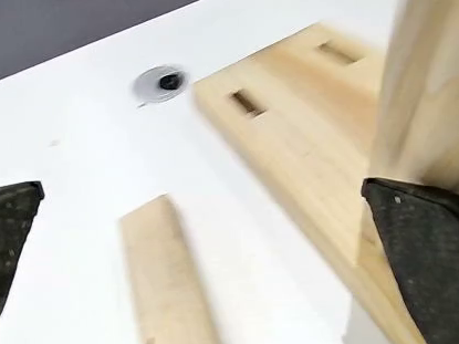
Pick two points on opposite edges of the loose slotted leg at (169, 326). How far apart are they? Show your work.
True size: about 3.9 cm
Opposite edges: (141, 336), (211, 312)
Size in pixels = sqrt((211 - 141)^2 + (336 - 312)^2) = 74 px
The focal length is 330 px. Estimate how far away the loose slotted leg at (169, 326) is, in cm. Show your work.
Distance from the camera = focal length * true size / size in pixels = 330 * 3.9 / 74 = 17.4 cm
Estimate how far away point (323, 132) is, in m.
0.23
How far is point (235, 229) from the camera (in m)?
0.22
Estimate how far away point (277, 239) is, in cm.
21.0
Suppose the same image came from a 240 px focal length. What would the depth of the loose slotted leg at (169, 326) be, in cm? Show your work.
Distance from the camera = focal length * true size / size in pixels = 240 * 3.9 / 74 = 12.6 cm
